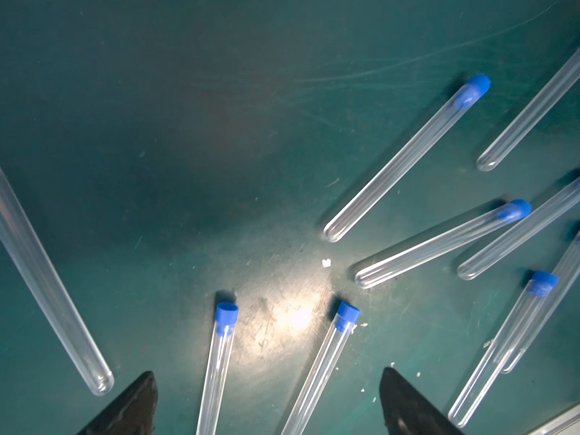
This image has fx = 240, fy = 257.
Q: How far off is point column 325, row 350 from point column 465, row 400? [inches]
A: Approx. 6.6 inches
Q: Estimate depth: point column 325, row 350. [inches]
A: Approx. 7.9 inches
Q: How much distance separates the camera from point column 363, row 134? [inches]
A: Approx. 7.4 inches
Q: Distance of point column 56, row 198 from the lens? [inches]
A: Approx. 5.4 inches
